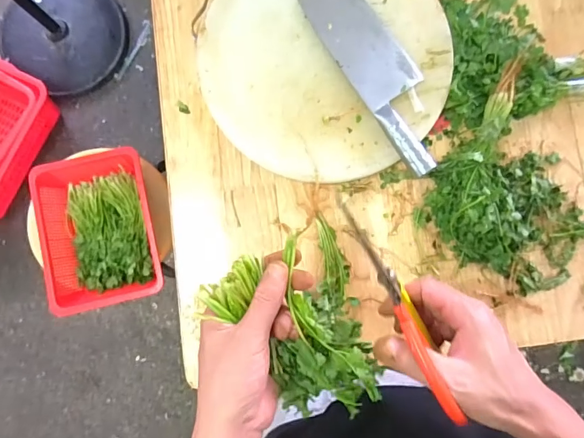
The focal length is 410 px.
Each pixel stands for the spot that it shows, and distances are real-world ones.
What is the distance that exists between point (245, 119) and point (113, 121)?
95.3 cm

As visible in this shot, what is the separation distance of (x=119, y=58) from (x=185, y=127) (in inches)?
35.92

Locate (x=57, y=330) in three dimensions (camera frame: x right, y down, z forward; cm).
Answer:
(-74.8, 35.1, 136.7)

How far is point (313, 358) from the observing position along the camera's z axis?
13.41 inches

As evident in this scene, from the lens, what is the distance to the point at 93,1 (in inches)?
51.77

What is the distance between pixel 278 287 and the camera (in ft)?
1.079

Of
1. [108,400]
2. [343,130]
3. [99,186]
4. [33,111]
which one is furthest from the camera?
[108,400]

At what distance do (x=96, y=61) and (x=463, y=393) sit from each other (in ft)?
4.687

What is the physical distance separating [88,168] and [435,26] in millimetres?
744

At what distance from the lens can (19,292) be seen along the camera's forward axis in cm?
135.8

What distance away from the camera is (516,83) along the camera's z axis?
22.96 inches

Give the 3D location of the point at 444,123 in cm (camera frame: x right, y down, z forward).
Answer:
(23.4, -14.7, 61.3)

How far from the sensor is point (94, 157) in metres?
0.892

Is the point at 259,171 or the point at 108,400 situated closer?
the point at 259,171

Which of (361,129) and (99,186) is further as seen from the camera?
(99,186)

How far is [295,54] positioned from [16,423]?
4.681 ft

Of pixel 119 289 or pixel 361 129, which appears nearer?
pixel 361 129

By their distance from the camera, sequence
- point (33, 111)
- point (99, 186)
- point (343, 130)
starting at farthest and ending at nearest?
point (33, 111) > point (99, 186) > point (343, 130)

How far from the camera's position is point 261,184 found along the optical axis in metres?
0.620

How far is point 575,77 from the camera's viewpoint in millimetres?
598

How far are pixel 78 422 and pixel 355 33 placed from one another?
140.9 cm

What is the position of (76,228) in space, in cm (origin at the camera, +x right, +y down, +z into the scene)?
(-45.6, 1.8, 89.3)

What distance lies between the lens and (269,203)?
61.8 centimetres
